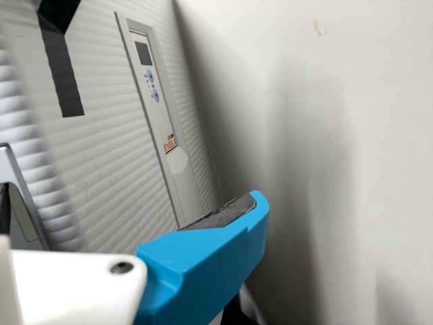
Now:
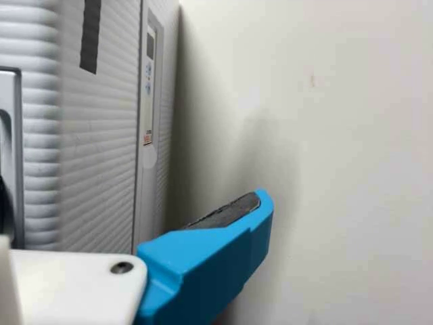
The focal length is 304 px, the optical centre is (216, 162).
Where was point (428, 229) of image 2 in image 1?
out of view
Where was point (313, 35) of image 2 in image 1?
out of view
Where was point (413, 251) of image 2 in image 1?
out of view
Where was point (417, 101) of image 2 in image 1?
out of view
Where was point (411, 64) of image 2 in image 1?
out of view
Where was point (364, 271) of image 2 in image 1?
out of view
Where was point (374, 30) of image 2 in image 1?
out of view
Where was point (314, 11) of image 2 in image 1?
out of view
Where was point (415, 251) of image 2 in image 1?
out of view
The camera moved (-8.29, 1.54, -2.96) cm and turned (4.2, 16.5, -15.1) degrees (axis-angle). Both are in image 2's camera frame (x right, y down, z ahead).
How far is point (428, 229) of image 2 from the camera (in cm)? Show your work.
Match in image 1: out of view, so can't triangulate
Estimated depth: about 34.7 cm
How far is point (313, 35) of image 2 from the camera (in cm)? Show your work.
Match in image 1: out of view, so can't triangulate
Estimated depth: about 34.9 cm
